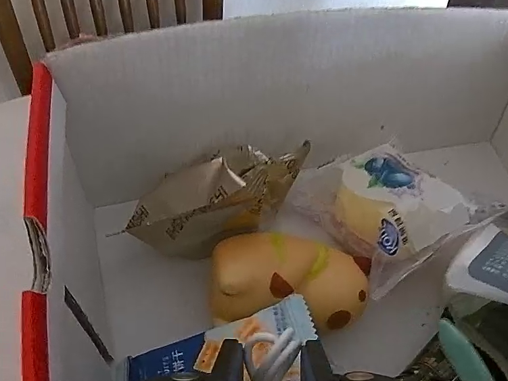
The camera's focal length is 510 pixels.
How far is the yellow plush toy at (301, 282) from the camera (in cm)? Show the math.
Real size ≈ 6.9 cm
Edges: (211, 274), (368, 288)
Size in pixels = √((368 - 211)² + (288 - 274)²) = 158 px
Distance from the camera = focal length · real size / size in pixels = 510 · 6.9 / 158 = 22.3 cm
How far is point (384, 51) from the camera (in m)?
0.246
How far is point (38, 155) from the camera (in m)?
0.168
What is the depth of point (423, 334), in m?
0.245
